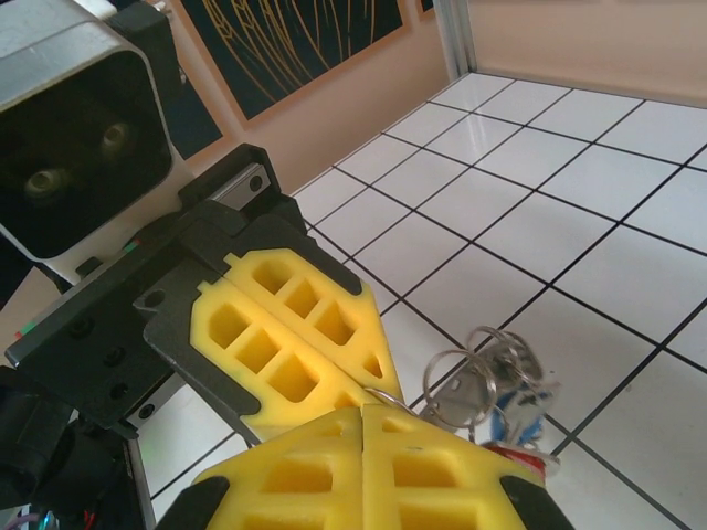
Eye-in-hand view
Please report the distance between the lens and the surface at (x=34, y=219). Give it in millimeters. 94
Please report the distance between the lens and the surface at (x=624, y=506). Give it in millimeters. 267
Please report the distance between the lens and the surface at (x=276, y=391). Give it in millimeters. 108
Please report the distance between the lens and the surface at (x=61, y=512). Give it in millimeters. 377
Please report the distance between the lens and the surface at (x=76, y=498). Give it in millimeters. 377
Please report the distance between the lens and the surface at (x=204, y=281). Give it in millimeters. 122
